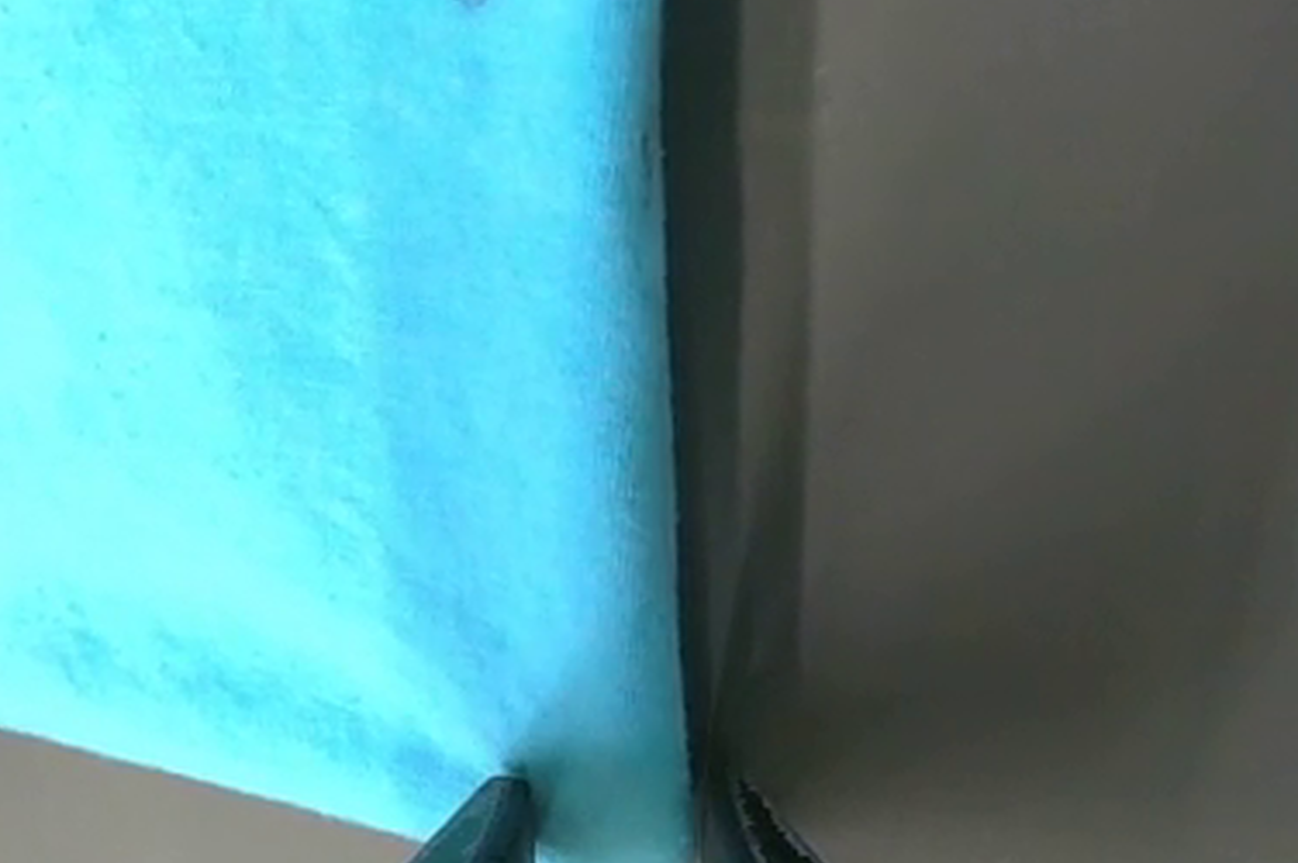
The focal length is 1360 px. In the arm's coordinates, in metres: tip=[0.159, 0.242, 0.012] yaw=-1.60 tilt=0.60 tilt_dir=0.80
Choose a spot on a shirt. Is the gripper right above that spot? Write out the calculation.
Shirt: pixel (136, 264)
Where the gripper would land: (618, 802)
Error right in the image ≈ -0.055 m
Error up in the image ≈ 0.054 m
Image right, in the arm's axes = (cos(yaw), sin(yaw)) = (cos(-1.60), sin(-1.60)) = (-0.029, -1.000)
Image up, in the arm's axes = (-sin(yaw), cos(yaw)) = (1.000, -0.029)
Move = error right · image right + error up · image up = -0.055 · (-0.029, -1.000) + 0.054 · (1.000, -0.029) = (0.056, 0.053) m
New position = tip + move = (0.159, 0.242) + (0.056, 0.053) = (0.215, 0.295) m
Distance to move = √(0.056² + 0.053²) = 0.077 m
Lined up (within 0.02 m)? 0.077 ≥ 0.02, so no
